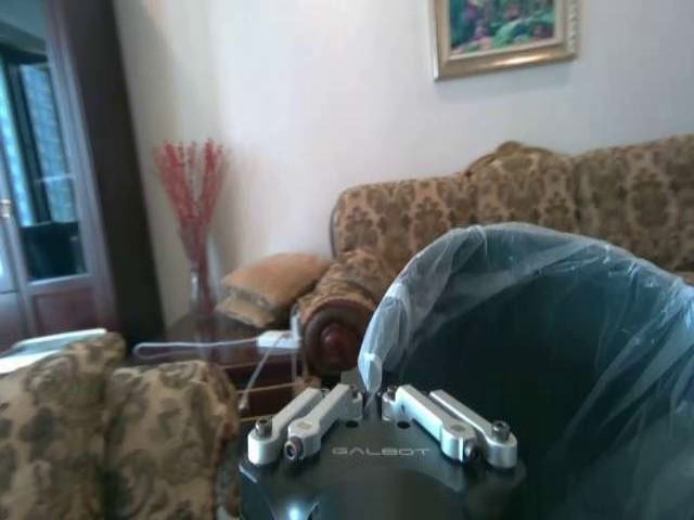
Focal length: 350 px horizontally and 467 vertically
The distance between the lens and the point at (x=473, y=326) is 0.26 metres.
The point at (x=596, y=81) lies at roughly 2.08 metres from the camera.
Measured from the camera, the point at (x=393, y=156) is 2.14 metres away.
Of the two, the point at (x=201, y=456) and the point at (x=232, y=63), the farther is the point at (x=232, y=63).
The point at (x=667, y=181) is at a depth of 1.79 metres.
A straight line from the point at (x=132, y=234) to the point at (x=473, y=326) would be 2.22 metres long.
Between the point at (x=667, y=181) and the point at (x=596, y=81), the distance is 0.60 metres.
